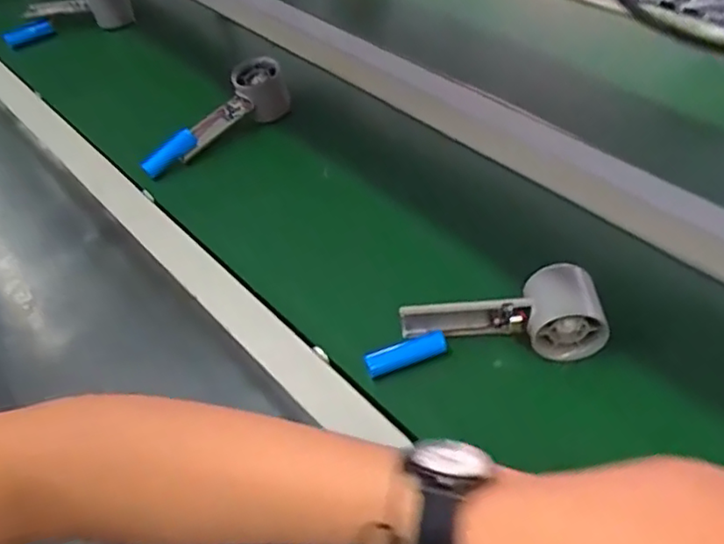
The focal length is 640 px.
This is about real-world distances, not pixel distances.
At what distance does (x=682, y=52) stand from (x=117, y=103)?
1.064 metres

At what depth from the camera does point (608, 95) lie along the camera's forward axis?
139.0 cm

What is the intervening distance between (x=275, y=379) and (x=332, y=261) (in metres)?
0.285

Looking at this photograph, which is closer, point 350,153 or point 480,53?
point 350,153

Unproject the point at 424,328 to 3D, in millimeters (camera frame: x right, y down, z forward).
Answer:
(52, 47, 531)

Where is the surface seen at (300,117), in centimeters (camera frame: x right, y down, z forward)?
(-9.8, -24.5, 101.3)

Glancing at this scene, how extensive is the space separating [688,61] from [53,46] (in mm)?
1162

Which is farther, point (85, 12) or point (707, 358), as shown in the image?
point (85, 12)

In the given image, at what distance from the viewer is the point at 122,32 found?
0.916 meters

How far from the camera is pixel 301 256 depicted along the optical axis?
2.577 feet

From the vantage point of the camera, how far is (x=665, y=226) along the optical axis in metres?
0.647

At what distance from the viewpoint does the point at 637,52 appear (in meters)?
1.322

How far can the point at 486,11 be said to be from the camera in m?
1.293

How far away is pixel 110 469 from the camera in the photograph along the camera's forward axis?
32.6 centimetres

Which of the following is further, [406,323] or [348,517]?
[406,323]

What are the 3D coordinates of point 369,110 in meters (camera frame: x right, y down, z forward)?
(0.012, -0.254, 1.004)

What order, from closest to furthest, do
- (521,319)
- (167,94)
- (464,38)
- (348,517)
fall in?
1. (348,517)
2. (521,319)
3. (167,94)
4. (464,38)

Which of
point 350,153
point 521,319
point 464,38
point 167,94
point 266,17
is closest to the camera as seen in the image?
point 521,319

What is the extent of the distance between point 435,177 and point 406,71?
10.35 inches

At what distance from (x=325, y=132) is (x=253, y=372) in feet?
1.934

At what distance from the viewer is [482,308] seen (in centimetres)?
51.6

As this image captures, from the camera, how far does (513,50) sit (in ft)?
4.529

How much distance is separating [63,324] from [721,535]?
51.3 centimetres
